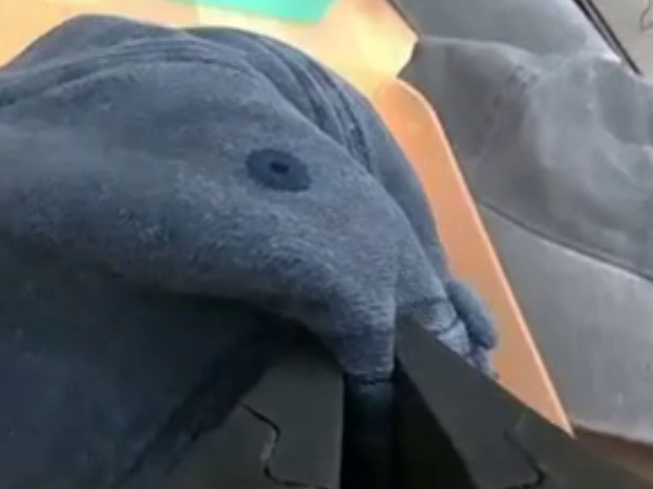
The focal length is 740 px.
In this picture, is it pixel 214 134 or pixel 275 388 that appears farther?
pixel 214 134

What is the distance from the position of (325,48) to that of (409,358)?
31.3 cm

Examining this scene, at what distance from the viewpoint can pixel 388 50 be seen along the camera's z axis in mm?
408

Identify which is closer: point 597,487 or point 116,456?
point 597,487

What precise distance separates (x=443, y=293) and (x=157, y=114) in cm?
5.1

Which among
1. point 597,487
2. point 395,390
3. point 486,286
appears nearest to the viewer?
point 597,487

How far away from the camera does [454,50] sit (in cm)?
34.6

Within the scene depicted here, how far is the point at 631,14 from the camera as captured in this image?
10.471 ft

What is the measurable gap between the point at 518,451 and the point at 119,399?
0.06 m

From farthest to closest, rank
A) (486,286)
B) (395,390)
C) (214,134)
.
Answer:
(486,286), (214,134), (395,390)

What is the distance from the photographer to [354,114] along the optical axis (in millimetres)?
131

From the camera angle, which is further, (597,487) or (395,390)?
(395,390)

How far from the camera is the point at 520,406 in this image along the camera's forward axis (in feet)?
0.25

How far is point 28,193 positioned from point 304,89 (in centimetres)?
5.1

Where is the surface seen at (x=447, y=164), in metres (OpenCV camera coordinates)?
(0.041, -0.028, 0.255)

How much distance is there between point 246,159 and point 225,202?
0.039ft

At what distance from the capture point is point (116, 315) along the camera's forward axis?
10.1 cm

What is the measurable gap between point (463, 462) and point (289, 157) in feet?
0.18

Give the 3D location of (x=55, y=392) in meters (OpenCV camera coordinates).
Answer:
(-0.039, 0.021, 0.103)

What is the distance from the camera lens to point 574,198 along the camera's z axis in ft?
1.02

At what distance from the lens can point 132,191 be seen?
99mm

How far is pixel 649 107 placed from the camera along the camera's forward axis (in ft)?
1.17

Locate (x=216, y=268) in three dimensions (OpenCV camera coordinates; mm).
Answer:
(-14, 3, 92)
